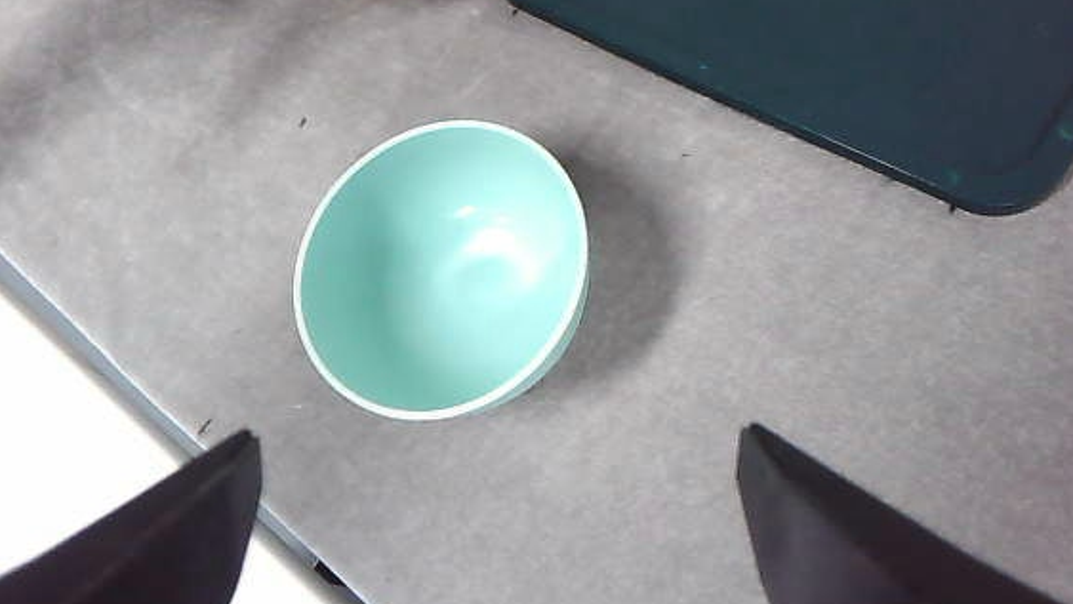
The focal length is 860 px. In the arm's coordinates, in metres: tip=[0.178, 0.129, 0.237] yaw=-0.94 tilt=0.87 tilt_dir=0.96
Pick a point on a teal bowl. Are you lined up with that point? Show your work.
Teal bowl: at (439, 275)
Spot straight below the gripper: (716, 576)
Error right in the picture ≈ -0.104 m
Error up in the picture ≈ 0.124 m
Picture right, in the arm's axes = (cos(yaw), sin(yaw)) = (cos(-0.94), sin(-0.94)) = (0.590, -0.808)
Picture up, in the arm's axes = (-sin(yaw), cos(yaw)) = (0.808, 0.590)
Move = error right × picture right + error up × picture up = -0.104 × (0.590, -0.808) + 0.124 × (0.808, 0.590) = (0.039, 0.157) m
Target = tip + move = (0.178, 0.129) + (0.039, 0.157) = (0.217, 0.286) m
Length of the move = √(0.039² + 0.157²) = 0.162 m
Lined up (within 0.02 m)? 0.162 ≥ 0.02, so no
